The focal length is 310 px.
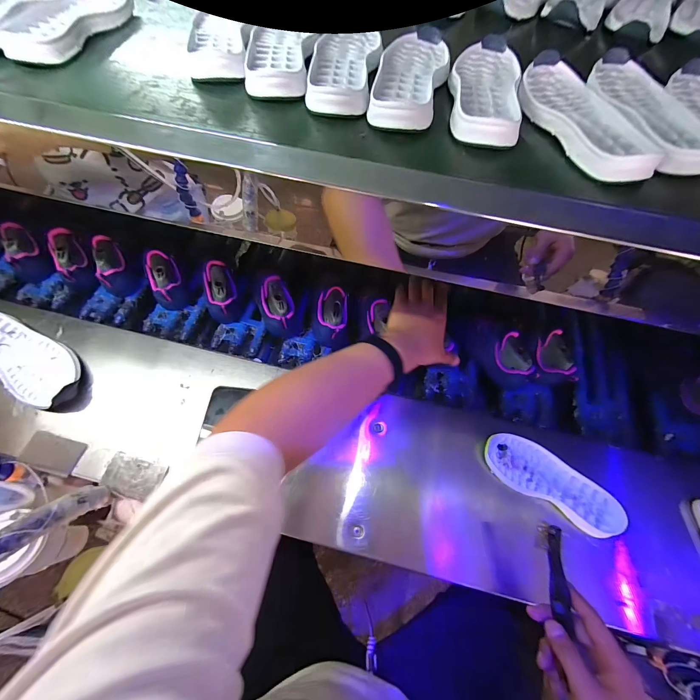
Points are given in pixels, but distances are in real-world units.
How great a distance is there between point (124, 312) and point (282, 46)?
0.553 m

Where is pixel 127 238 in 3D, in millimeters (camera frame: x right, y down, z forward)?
(-458, -229, 647)

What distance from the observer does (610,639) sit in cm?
32.1

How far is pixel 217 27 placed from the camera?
1.316 ft

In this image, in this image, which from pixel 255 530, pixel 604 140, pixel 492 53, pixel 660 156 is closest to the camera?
pixel 255 530

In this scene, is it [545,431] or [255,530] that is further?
[545,431]

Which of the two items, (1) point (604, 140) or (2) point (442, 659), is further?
(2) point (442, 659)

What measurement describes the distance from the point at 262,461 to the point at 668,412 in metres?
0.730

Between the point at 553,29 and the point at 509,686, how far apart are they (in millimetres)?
1008

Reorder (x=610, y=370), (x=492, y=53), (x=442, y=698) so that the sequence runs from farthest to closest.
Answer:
1. (x=610, y=370)
2. (x=442, y=698)
3. (x=492, y=53)

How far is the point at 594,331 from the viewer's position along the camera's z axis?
633 millimetres

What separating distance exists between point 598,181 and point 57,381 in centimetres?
79.6

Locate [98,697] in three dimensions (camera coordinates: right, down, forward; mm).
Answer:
(-96, 132, 120)

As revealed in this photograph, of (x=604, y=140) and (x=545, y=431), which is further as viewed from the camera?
(x=545, y=431)

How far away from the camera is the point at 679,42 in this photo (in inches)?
17.76

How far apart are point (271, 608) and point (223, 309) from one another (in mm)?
513

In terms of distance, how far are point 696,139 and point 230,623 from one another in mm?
567

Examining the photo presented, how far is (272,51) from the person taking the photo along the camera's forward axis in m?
0.376

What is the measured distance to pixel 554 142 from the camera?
0.326 meters

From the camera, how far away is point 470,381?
607 mm

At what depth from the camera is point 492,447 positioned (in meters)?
0.492

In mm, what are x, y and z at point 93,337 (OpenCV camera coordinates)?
(-476, -24, 584)

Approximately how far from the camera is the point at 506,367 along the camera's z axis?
22.14 inches
